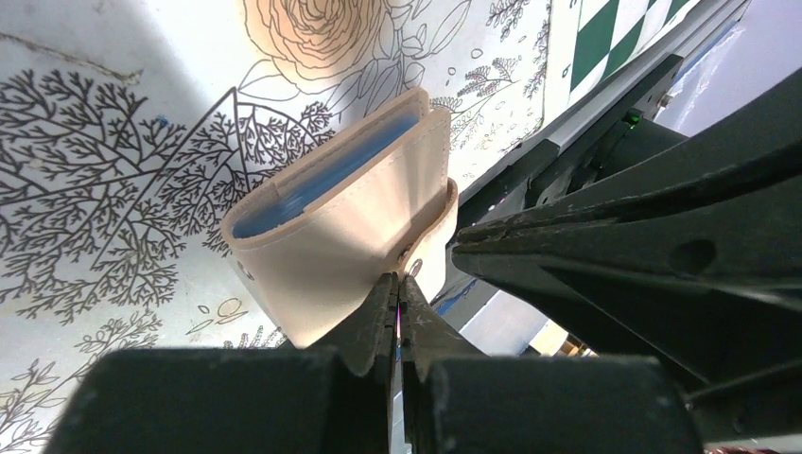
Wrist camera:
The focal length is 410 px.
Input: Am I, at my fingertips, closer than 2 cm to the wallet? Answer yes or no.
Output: no
